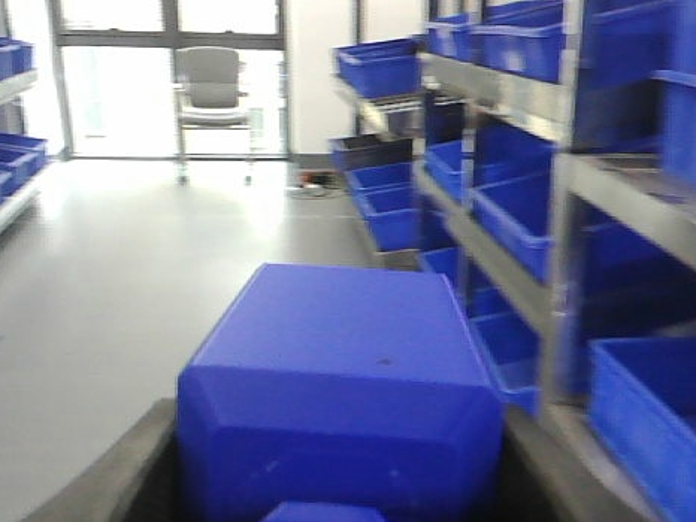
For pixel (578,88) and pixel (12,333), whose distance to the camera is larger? pixel (12,333)
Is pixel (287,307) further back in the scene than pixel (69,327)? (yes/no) no
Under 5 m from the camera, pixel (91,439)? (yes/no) yes
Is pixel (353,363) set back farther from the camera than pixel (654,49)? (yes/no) no
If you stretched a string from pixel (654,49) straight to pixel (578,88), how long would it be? ~0.15 m
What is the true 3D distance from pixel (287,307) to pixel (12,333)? ~2.88 m
